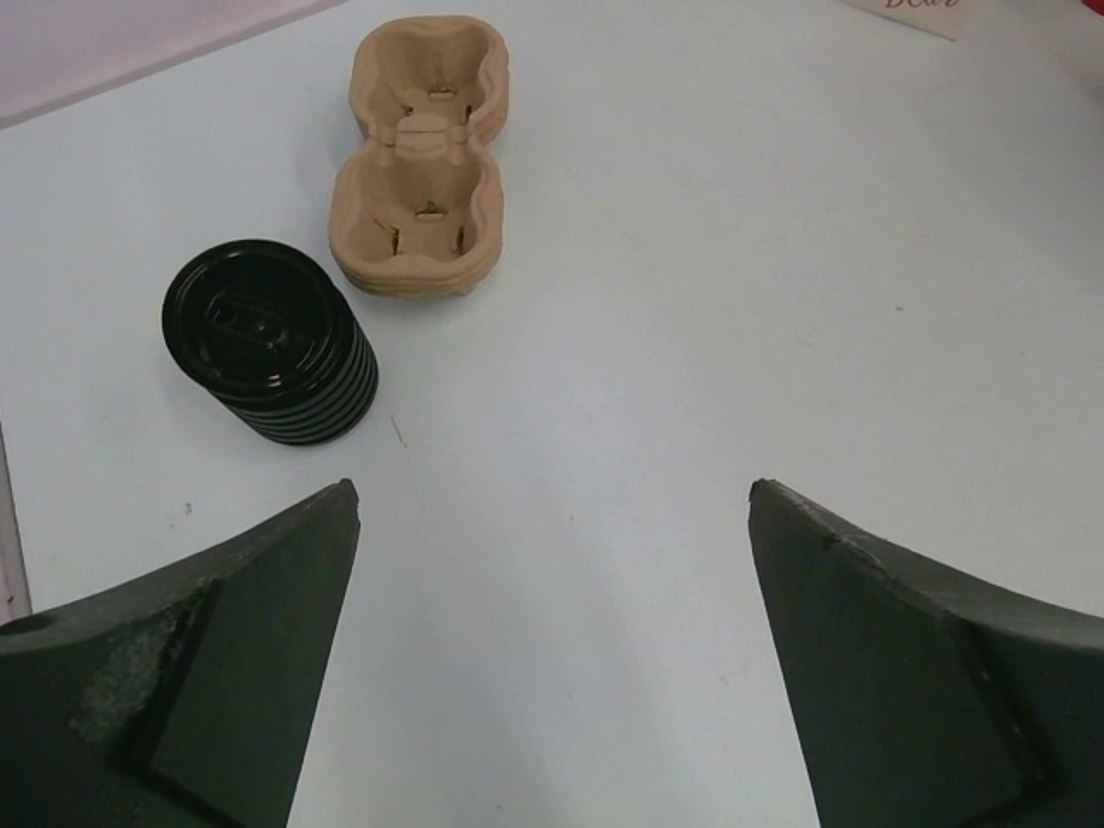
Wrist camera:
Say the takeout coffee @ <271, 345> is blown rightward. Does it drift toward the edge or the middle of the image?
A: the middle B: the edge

A

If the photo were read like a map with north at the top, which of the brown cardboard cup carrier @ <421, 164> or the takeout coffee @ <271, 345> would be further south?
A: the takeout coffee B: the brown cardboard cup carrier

A

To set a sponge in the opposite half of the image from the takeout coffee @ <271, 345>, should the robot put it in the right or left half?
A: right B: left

A

